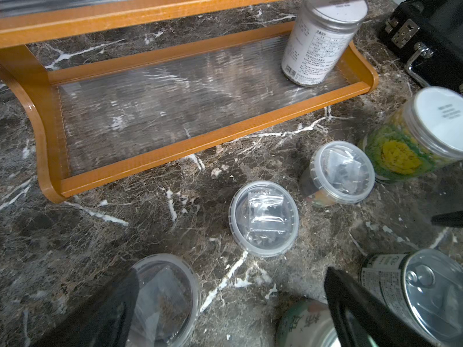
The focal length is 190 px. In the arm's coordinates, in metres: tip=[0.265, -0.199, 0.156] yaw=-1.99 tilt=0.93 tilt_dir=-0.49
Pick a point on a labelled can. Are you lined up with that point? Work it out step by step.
Labelled can: at (305, 326)
Where the gripper would land, going straight down: (220, 273)
Offset right in the picture ≈ 0.073 m
Offset up in the picture ≈ -0.038 m
Picture right, in the arm's axes = (cos(yaw), sin(yaw)) = (cos(-1.99), sin(-1.99)) = (-0.407, -0.913)
Picture up, in the arm's axes = (-sin(yaw), cos(yaw)) = (0.913, -0.407)
Move = offset right * picture right + offset up * picture up = 0.073 * (-0.407, -0.913) + (-0.038) * (0.913, -0.407) = (-0.064, -0.051) m
New position = tip + move = (0.265, -0.199) + (-0.064, -0.051) = (0.201, -0.250) m
Distance to move = sqrt((-0.064)^2 + (-0.051)^2) = 0.082 m
Lined up (within 0.02 m)? 0.082 >= 0.02, so no
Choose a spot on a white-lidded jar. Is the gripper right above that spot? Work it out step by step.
White-lidded jar: at (428, 132)
Where the gripper would land, going straight down: (220, 273)
Offset right in the picture ≈ 0.213 m
Offset up in the picture ≈ 0.126 m
Picture right, in the arm's axes = (cos(yaw), sin(yaw)) = (cos(-1.99), sin(-1.99)) = (-0.407, -0.913)
Picture up, in the arm's axes = (-sin(yaw), cos(yaw)) = (0.913, -0.407)
Move = offset right * picture right + offset up * picture up = 0.213 * (-0.407, -0.913) + 0.126 * (0.913, -0.407) = (0.028, -0.246) m
New position = tip + move = (0.265, -0.199) + (0.028, -0.246) = (0.293, -0.445) m
Distance to move = sqrt(0.028^2 + (-0.246)^2) = 0.248 m
Lined up (within 0.02 m)? 0.248 >= 0.02, so no
